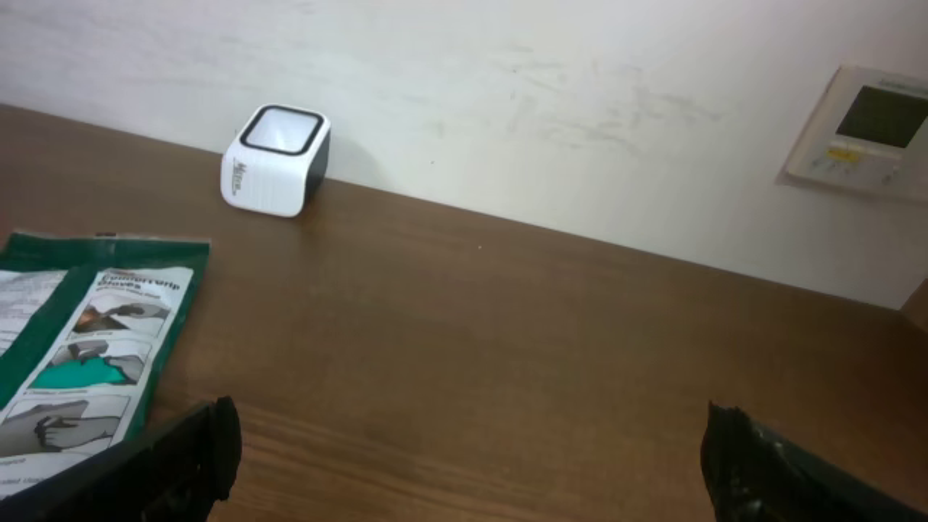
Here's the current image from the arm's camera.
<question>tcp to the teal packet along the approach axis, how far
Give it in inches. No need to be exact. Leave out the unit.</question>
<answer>9</answer>
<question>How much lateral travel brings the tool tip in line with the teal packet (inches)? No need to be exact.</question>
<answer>left: 10</answer>
